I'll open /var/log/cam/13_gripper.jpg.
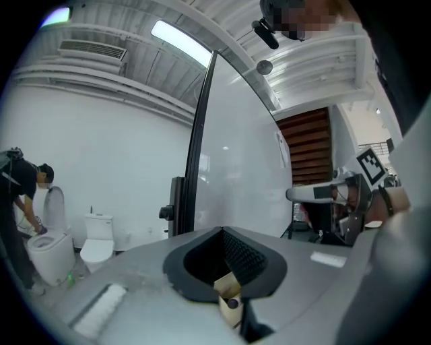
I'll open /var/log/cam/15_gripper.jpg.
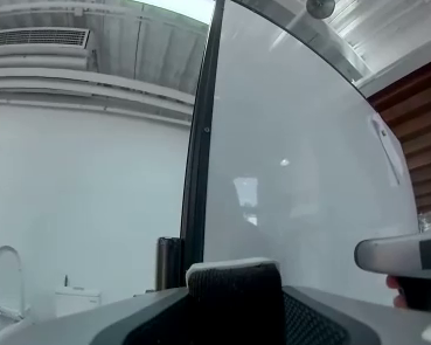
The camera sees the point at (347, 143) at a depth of 34cm.
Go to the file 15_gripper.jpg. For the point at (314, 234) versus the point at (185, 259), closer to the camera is the point at (185, 259).
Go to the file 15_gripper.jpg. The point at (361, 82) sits 137cm from the camera.
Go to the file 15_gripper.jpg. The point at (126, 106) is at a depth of 192cm.
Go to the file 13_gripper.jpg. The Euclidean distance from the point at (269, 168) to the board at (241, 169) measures 25cm.
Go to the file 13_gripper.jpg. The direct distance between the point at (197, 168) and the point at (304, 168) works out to 346cm.
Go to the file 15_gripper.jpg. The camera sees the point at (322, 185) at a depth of 25cm.
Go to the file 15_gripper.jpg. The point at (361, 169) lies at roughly 34cm from the camera.
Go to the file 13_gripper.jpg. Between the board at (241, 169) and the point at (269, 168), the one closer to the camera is the board at (241, 169).
